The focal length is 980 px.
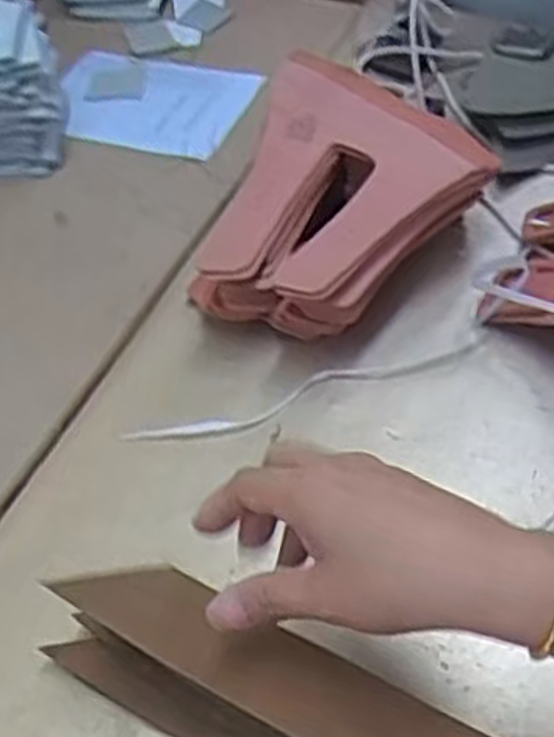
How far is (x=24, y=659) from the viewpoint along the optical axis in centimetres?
46.7

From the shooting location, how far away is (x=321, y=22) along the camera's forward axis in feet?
2.725

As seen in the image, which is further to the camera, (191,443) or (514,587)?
(191,443)

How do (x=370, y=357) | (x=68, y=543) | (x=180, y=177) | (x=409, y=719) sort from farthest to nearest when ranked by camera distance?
(x=180, y=177) → (x=370, y=357) → (x=68, y=543) → (x=409, y=719)

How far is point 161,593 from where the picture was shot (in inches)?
16.76

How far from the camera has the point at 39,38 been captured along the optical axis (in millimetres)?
687

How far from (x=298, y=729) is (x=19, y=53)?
0.467 m

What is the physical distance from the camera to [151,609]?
16.50 inches

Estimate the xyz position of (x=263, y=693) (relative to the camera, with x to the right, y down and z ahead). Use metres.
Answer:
(-0.006, 0.134, 0.395)

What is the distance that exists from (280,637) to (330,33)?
22.46 inches

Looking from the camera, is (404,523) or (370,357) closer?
(404,523)

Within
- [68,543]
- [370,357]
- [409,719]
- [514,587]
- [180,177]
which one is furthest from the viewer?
[180,177]

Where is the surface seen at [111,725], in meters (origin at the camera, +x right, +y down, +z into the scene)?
(-0.075, 0.162, 0.440)

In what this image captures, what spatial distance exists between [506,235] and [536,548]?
32.3 cm

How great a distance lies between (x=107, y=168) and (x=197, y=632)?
0.394m

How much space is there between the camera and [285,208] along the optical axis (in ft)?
1.866

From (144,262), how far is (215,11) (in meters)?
0.294

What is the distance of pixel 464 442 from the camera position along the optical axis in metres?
0.532

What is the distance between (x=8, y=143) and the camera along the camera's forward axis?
27.01 inches

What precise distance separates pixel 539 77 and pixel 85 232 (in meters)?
0.321

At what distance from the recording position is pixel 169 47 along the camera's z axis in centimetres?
79.7

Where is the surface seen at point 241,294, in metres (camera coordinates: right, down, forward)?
(-0.019, -0.040, 0.562)

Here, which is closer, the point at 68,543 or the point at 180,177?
the point at 68,543
